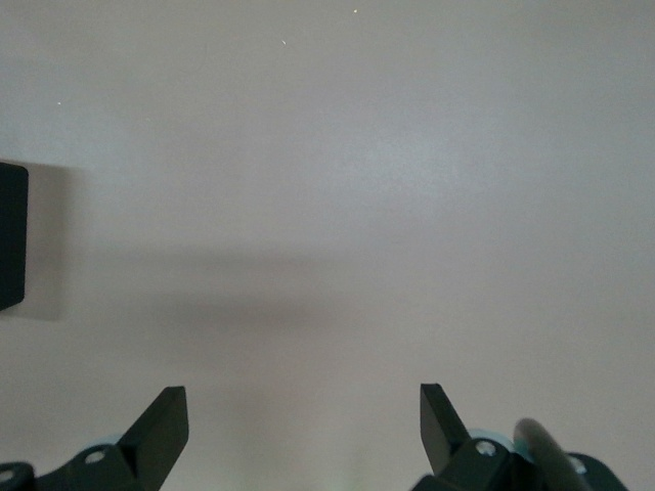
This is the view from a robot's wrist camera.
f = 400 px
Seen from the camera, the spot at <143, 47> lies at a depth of 600 mm.
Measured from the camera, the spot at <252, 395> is 661 mm away.
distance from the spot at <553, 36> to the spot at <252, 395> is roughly 735 mm
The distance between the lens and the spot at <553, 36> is 588 mm.
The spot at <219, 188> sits 622 mm from the camera.
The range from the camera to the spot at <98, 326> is 652 mm.
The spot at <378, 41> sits 593 mm from the camera.
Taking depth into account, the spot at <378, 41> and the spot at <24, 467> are 633 mm apart.
